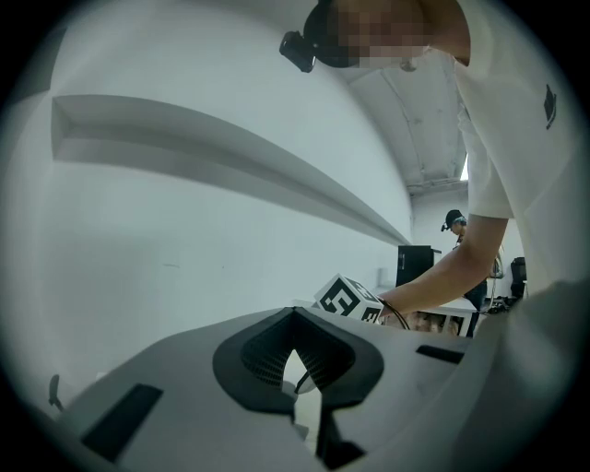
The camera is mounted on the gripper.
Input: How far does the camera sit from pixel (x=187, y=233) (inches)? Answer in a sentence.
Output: It's 15.4 inches away.
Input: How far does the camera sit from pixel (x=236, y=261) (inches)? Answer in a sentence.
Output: It's 19.4 inches away.
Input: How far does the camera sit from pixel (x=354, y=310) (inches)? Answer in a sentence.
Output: It's 6.4 inches away.
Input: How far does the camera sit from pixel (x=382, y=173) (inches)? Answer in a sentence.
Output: It's 46.0 inches away.
